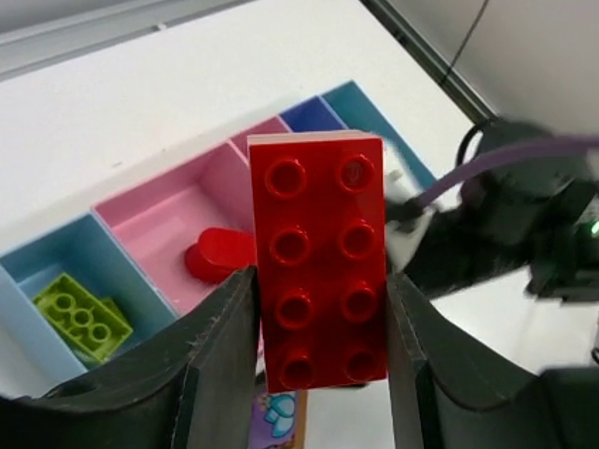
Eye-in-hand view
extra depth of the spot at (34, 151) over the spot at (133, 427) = 43.3 centimetres
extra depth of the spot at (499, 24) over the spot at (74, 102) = 48.1 centimetres
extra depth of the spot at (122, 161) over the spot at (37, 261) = 11.2 centimetres
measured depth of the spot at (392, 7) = 112.2 centimetres
